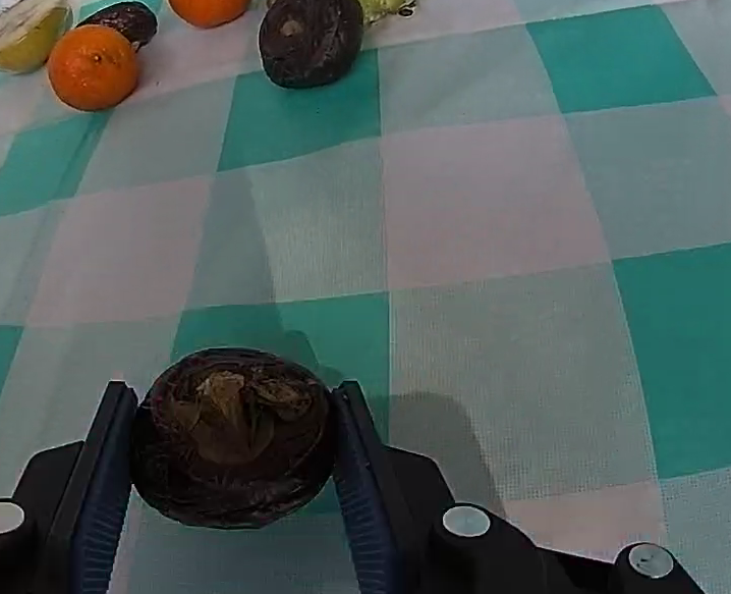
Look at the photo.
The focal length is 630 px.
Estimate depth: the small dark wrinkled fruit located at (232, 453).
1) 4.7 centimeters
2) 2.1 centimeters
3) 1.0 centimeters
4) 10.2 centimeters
4) 10.2 centimeters
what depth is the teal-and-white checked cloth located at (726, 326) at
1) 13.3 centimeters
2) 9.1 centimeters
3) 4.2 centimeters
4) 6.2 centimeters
1) 13.3 centimeters
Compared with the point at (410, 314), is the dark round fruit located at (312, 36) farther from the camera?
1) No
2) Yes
2) Yes
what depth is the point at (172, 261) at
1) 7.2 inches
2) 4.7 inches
1) 7.2 inches
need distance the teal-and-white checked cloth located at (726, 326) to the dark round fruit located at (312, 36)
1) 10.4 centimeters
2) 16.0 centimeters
2) 16.0 centimeters
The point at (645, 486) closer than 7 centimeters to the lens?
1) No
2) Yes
1) No
